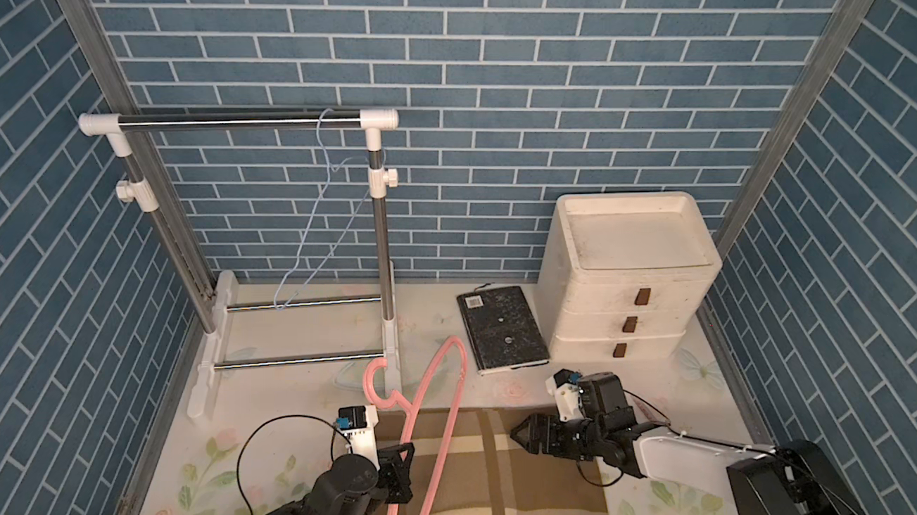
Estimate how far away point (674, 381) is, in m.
1.06
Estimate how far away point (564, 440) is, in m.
0.83
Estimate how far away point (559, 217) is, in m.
0.98
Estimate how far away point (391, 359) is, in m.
1.04
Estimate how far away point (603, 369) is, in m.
1.07
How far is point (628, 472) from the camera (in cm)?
70.3
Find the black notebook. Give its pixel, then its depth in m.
(504, 331), 1.112 m
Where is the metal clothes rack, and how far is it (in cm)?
(215, 302), 114.2 cm
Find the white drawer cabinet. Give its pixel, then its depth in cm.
(625, 275), 90.4 cm
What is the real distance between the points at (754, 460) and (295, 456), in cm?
72.5
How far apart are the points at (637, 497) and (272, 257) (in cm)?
92.3
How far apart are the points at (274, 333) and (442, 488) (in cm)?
51.9
